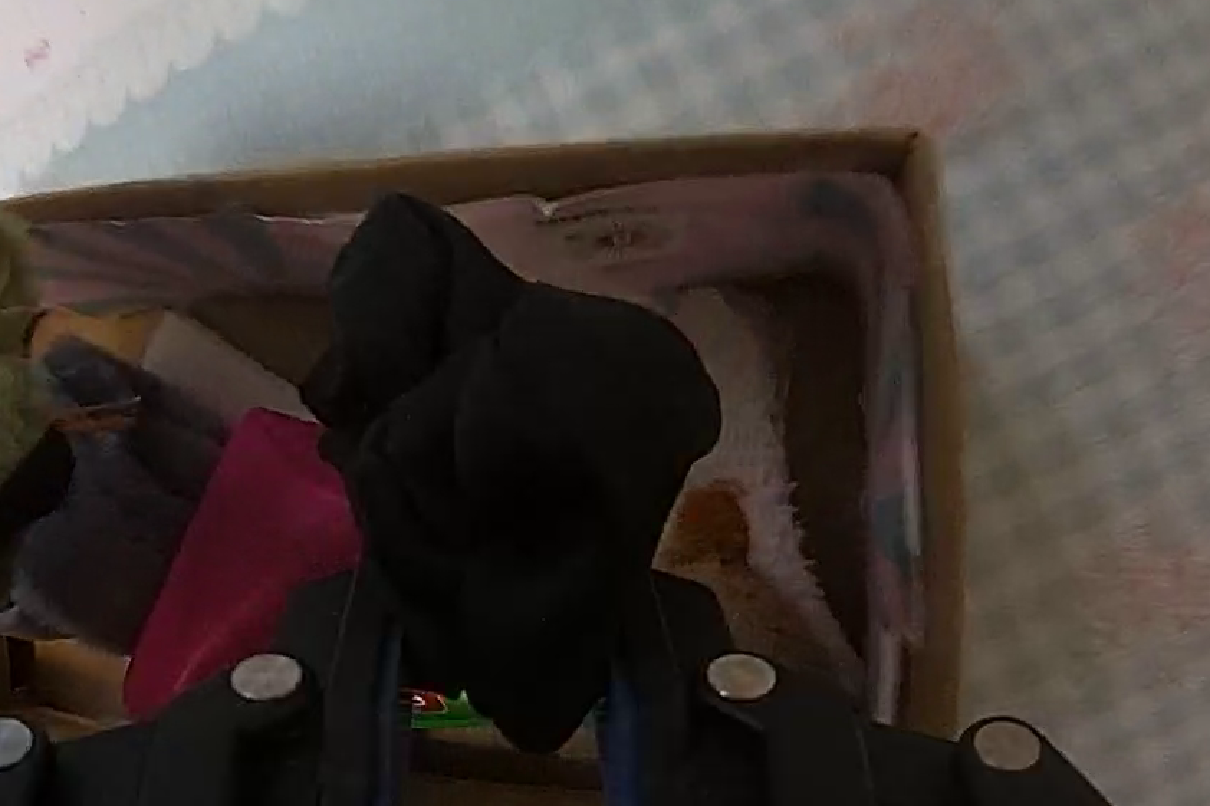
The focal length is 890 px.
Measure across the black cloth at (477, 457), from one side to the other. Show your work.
Physical span ≈ 3.9 cm
Edge pixels: (401, 616), (559, 290)
Apparent span = sqrt((559 - 401)^2 + (616 - 290)^2) = 362 px
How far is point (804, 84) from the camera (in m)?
0.220
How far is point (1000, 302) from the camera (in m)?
0.195
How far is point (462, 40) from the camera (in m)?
0.252
